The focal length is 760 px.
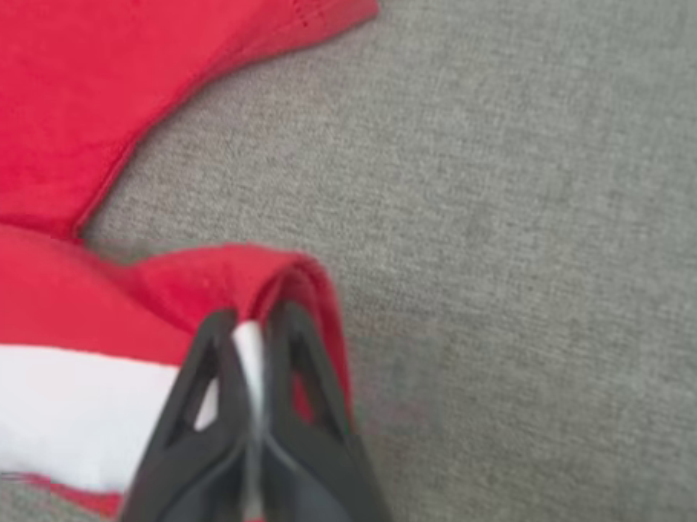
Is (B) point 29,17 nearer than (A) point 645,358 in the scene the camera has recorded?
No

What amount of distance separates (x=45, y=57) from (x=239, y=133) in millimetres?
60

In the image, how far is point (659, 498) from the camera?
0.16 metres

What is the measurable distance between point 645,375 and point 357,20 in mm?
106

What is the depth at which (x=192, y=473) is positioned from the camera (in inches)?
2.90

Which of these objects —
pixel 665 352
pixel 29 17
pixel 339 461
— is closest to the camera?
pixel 339 461

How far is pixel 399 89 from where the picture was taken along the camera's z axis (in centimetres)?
18.6

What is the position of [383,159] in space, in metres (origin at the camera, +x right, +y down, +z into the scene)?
(0.008, -0.024, 0.183)

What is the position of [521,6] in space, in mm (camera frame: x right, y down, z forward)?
(40, -60, 186)

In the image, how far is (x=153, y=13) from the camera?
19.6cm

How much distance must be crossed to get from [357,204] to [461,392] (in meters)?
0.05

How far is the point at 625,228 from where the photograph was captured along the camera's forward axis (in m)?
0.17

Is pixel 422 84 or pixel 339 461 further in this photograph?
pixel 422 84

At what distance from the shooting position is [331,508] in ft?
0.23

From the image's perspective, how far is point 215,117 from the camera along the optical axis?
19.4 centimetres

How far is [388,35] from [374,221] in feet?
0.15

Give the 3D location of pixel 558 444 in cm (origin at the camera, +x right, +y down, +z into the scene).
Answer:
(4.3, 3.8, 16.5)

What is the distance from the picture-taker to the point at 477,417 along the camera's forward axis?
0.555ft

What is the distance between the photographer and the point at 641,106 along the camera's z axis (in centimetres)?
17.5

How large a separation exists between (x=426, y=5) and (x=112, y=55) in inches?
3.25

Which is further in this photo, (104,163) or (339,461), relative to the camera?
(104,163)

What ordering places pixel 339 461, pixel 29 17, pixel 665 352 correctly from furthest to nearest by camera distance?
1. pixel 29 17
2. pixel 665 352
3. pixel 339 461

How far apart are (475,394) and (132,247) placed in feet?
0.30
